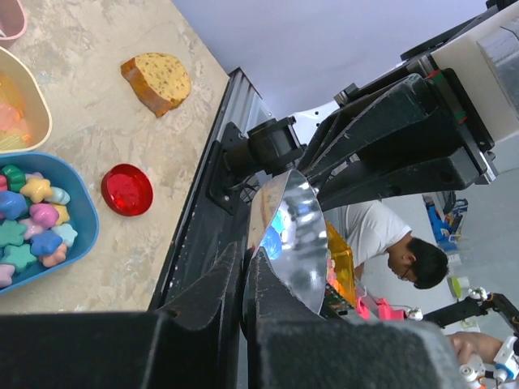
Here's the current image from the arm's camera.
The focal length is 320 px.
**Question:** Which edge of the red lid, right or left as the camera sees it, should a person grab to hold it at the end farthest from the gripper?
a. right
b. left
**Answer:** b

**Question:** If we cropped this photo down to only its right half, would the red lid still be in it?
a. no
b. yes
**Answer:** a

